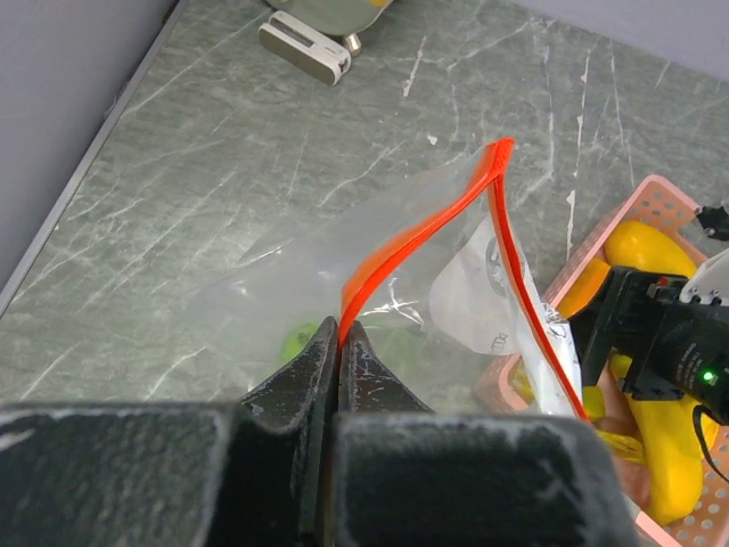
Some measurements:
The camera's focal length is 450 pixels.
(1) So how far away from us is the surface at (275, 302) in this picture?
A) 422 mm
B) 635 mm
Solution: A
(2) Verify: the surface at (180, 180) has smaller depth from the camera than the surface at (581, 219).
A) Yes
B) No
Solution: A
(3) Estimate how far from the lens the surface at (679, 366) is.
A) 160 mm
B) 44 mm
C) 304 mm
D) 84 mm
Solution: C
(4) Figure out whether the surface at (635, 482) or the surface at (695, 276) is nearer the camera.
A) the surface at (695, 276)
B) the surface at (635, 482)
Solution: A
(5) Say how far the surface at (581, 219) is from the surface at (180, 180).
A) 246 mm
B) 137 mm
C) 442 mm
D) 76 mm
Solution: C
(6) Guess how far the surface at (570, 530) is from the lens.
Solution: 29 mm
